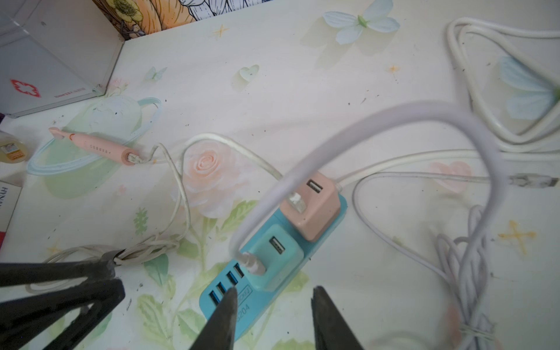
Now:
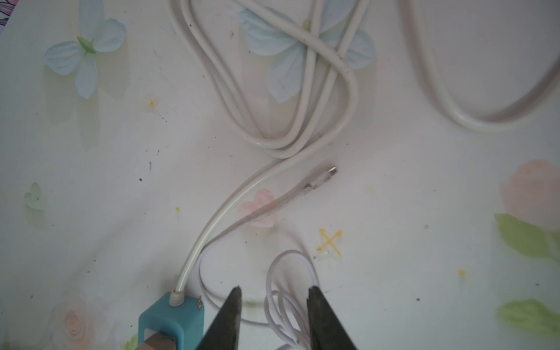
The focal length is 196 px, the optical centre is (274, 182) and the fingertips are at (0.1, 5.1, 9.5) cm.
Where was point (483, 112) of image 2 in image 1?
out of view
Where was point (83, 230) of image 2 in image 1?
[270, 109]
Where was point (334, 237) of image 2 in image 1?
[523, 234]
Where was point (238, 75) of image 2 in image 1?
[481, 87]
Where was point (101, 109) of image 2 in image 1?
[347, 54]
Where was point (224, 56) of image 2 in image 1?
[473, 72]
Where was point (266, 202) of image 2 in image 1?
[461, 173]
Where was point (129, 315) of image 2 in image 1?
[263, 183]
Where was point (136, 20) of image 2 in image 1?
[411, 26]
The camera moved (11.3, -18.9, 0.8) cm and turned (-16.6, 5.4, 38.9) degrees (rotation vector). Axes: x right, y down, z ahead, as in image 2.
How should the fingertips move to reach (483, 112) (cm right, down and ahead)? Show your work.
In image 1: out of view, so can't triangulate
Estimated depth ≈ 13.5 cm
Right of the camera ≈ 14.4 cm
Down from the camera ≈ -4.5 cm
Offset = (right, down, depth) - fingertips = (14.4, -4.5, 13.5) - (0.1, 5.1, 9.5) = (14.3, -9.6, 4.0) cm
Would closing now pinch that exact spot? no
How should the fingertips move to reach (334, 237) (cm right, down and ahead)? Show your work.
In image 1: (523, 234)
Lens distortion: small
Corrected for the turn = (523, 234) rotated by (16.6, -5.4, -38.9) degrees = (459, 21)
Parallax in y = 21 - 237 = -216 px
Pixels from centre = 21 - 182 = -161 px
Depth = (focal length · move down - pixels from centre · move ahead) / parallax = (196 · (-18.9) - (-161) · 0.8) / (-216) = (-3704.4 - (-128.8)) / (-216) = -3575.6 / (-216) = 16.6 cm
Right of the camera ≈ 5.0 cm
Down from the camera ≈ 4.3 cm
Offset = (right, down, depth) - fingertips = (5.0, 4.3, 16.6) - (0.1, 5.1, 9.5) = (4.9, -0.8, 7.1) cm
Would closing now pinch that exact spot? no
